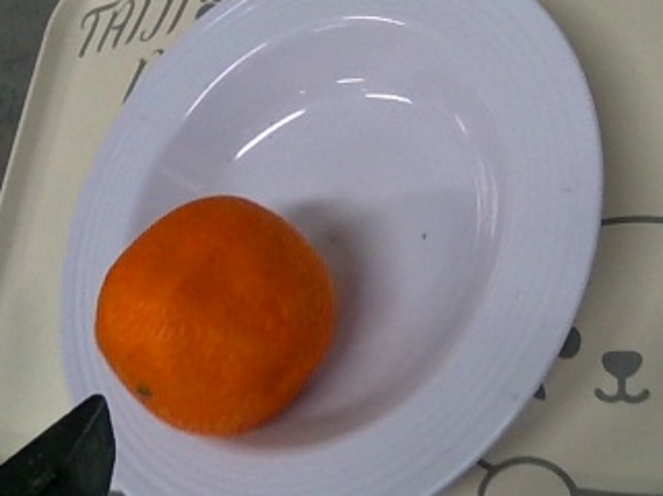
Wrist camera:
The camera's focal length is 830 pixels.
**Is the orange at 215,304 within 7 cm of the gripper fingertips along a straight line? (Y/N)**
N.

**i want the plate at 387,94 where the orange at 215,304 is. how far left/right, up/down and forward/back in camera terms? [cm] Round it.**
5 cm to the left; 8 cm down; 9 cm back.

